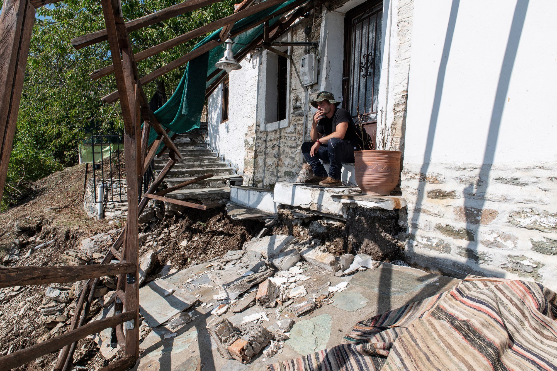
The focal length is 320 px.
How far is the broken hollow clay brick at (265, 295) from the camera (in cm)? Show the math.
Endpoints: (266, 279), (266, 307)
True span ≈ 25.6 cm
Span in pixels = 307 - 279 = 28 px
Distance = focal length · true span / span in pixels = 320 · 25.6 / 28 = 292.6 cm
